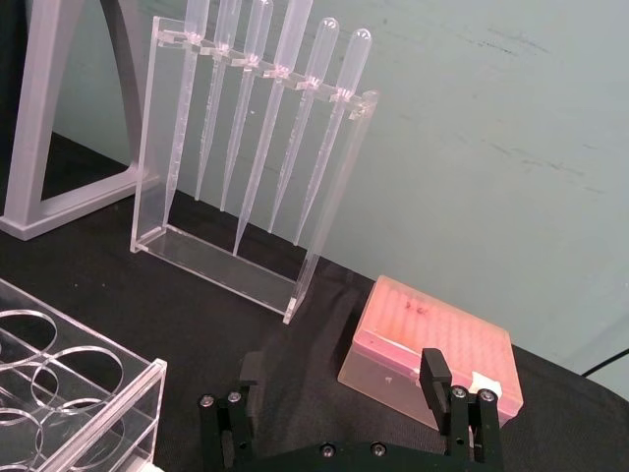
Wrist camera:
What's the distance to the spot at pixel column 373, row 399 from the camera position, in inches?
11.4 inches
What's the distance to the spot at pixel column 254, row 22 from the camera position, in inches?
10.1 inches
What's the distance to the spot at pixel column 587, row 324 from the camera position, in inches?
26.9 inches
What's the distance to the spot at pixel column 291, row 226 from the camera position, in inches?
31.1 inches
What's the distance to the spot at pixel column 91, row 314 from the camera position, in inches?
11.0 inches
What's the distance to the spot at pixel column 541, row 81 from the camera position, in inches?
21.5 inches
